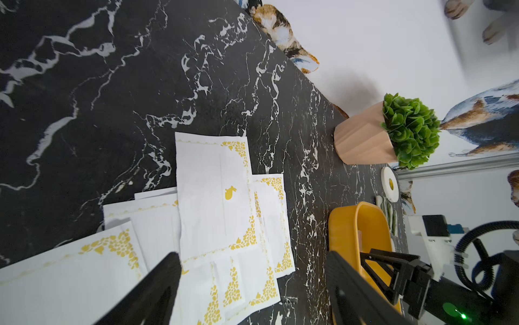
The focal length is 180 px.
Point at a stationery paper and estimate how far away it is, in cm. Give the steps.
Location: (213, 161)
Edge pixels: (178, 200), (253, 197)
Size in pixels = sqrt((253 - 178)^2 + (200 - 197)^2) = 75 px
True size ≈ 9.5 cm
Distance = focal length * true size / size in pixels = 180 * 9.5 / 75 = 22.8 cm
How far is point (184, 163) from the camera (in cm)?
21.2
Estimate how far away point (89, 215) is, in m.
0.16
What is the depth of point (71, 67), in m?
0.18
